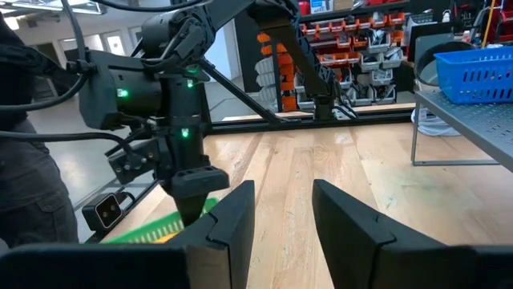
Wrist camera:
To get to the blue basket at 474,71, must the green basket at 168,225 move right or left in the picture?
right

To be placed on the green basket at 168,225, does the blue basket at 474,71 have to go down or up in the frame?
down

